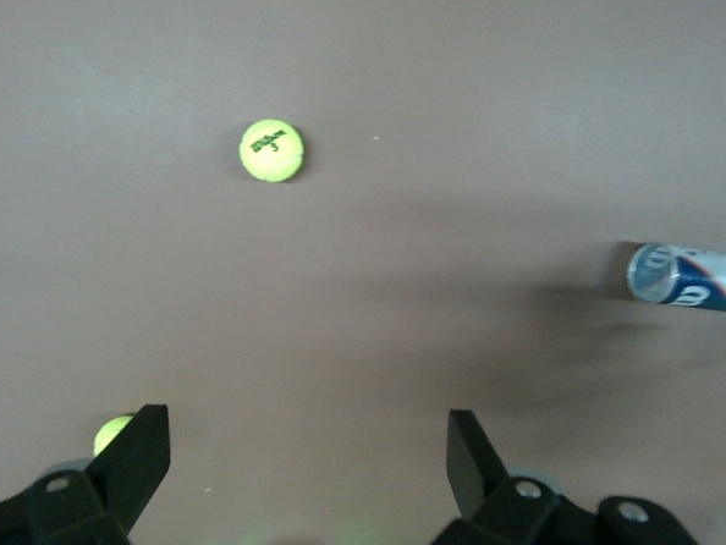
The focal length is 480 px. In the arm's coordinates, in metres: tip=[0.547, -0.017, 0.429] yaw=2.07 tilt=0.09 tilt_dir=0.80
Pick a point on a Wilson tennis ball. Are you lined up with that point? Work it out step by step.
Wilson tennis ball: pixel (270, 147)
Going straight down, the gripper lands at: (320, 245)
Gap right in the image ~ -0.050 m
Gap up in the image ~ 0.117 m
Image right, in the arm's axes = (cos(yaw), sin(yaw)) = (cos(2.07), sin(2.07)) = (-0.479, 0.878)
Image up, in the arm's axes = (-sin(yaw), cos(yaw)) = (-0.878, -0.479)
Move = gap right * image right + gap up * image up = -0.050 * (-0.479, 0.878) + 0.117 * (-0.878, -0.479) = (-0.079, -0.100) m
New position = tip + move = (0.547, -0.017) + (-0.079, -0.100) = (0.468, -0.117) m
Distance to move = sqrt((-0.079)**2 + (-0.100)**2) = 0.127 m
Lined up (within 0.02 m)? 0.127 >= 0.02, so no
